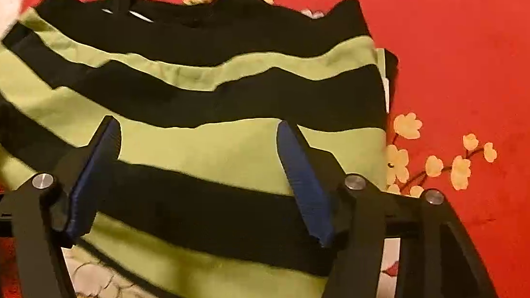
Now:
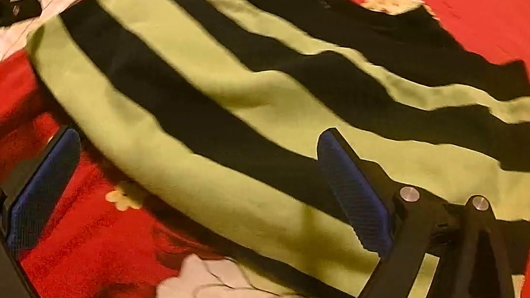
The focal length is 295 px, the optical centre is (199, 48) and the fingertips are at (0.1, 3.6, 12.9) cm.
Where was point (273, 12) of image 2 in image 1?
[86, 42]
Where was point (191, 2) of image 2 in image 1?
[31, 53]
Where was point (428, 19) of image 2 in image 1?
out of view
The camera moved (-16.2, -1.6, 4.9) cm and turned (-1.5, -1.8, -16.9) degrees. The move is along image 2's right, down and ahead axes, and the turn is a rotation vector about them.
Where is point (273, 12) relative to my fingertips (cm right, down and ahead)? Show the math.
In image 1: (86, 42)
Lens distortion: small
Corrected for the turn = (86, 42) rotated by (1.5, 1.8, 16.9) degrees = (104, 4)
Shift in x = 104 - 273 = -169 px
Pixels from centre = 104 - 199 = -95 px
Depth = (focal length · move right - pixels from centre · move ahead) / shift = (295 · (-16.2) - (-95) · 4.9) / (-169) = (-4779 - (-465.5)) / (-169) = -4313.5 / (-169) = 25.5 cm
Right of the camera ≈ 6.6 cm
Down from the camera ≈ -3.2 cm
From the fingertips = (right, down, depth) - fingertips = (6.6, -3.2, 25.5) - (0.1, 3.6, 12.9) = (6.5, -6.8, 12.6) cm
Between the fingers? no
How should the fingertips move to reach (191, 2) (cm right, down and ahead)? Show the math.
In image 1: (31, 53)
Lens distortion: too large to triangulate
Depth by eye ≈ 24.8 cm
Right of the camera = (x - centre x) · depth / focal length = (191 - 199) · 24.8 / 295 = -0.7 cm
Down from the camera = (y - centre y) · depth / focal length = (2 - 48) · 24.8 / 295 = -3.9 cm
From the fingertips = (right, down, depth) - fingertips = (-0.7, -3.9, 24.8) - (0.1, 3.6, 12.9) = (-0.8, -7.5, 11.9) cm
Between the fingers? no
